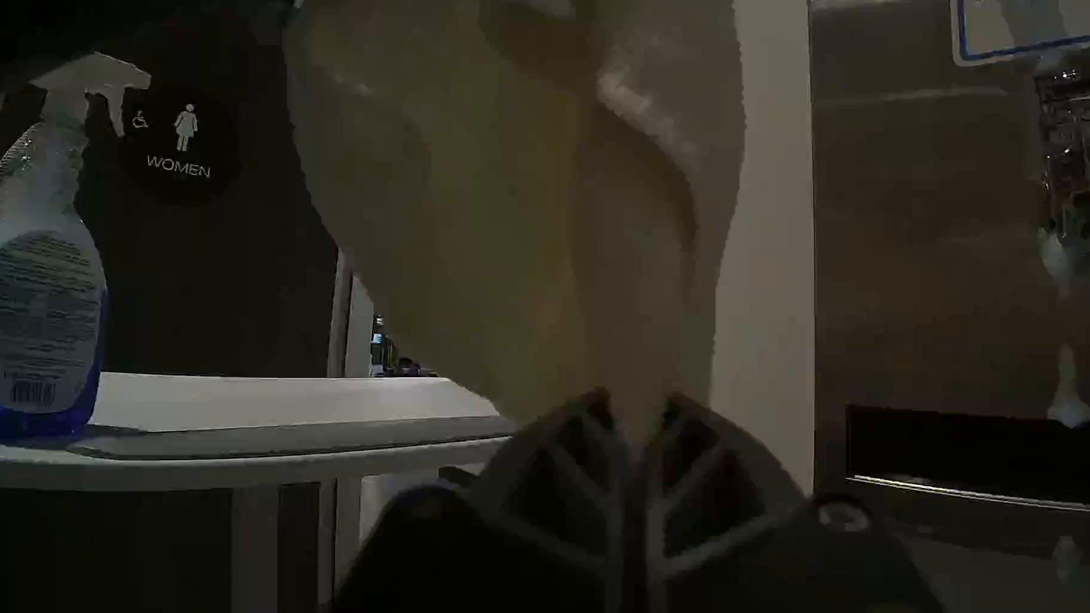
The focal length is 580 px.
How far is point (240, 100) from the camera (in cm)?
148.3
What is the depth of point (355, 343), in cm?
169.9
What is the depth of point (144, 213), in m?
1.282
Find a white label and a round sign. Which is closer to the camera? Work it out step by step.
White label: at (1089, 3), depth ≈ 22.4 cm
Round sign: at (180, 132), depth ≈ 135.8 cm
Compare the depths: 22.4 < 135.8
Closer to the camera: white label
